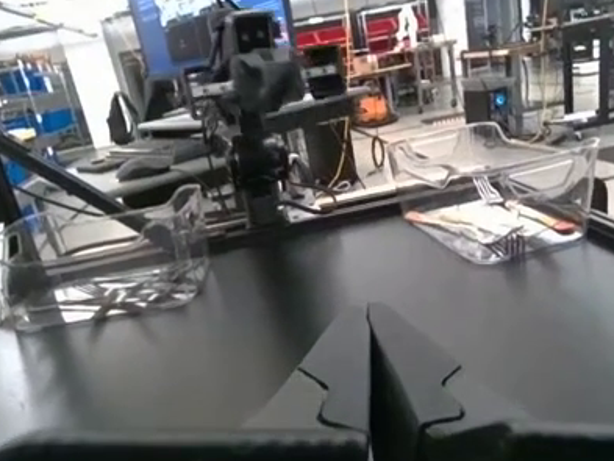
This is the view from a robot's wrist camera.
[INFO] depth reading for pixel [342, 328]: 9.0 cm
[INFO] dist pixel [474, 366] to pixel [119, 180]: 91.7 cm
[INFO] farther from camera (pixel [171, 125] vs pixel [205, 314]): pixel [171, 125]
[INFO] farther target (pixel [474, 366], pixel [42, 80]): pixel [42, 80]
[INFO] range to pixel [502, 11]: 461.7 cm
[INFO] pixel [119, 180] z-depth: 110.4 cm
